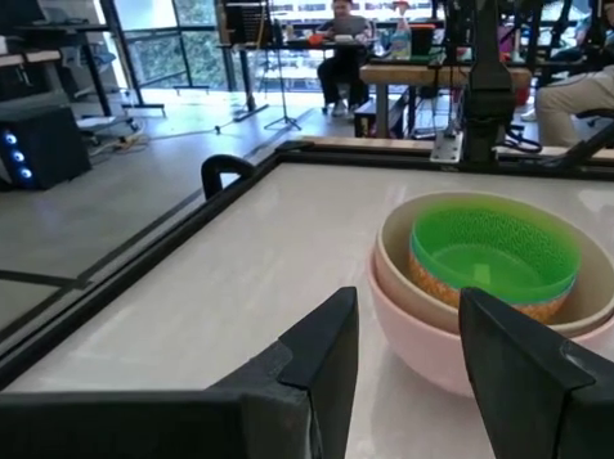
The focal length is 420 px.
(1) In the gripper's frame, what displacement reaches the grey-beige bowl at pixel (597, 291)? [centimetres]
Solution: Shift 14.7 cm right, 7.7 cm down and 16.0 cm forward.
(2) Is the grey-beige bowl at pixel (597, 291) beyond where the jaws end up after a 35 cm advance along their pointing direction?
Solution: No
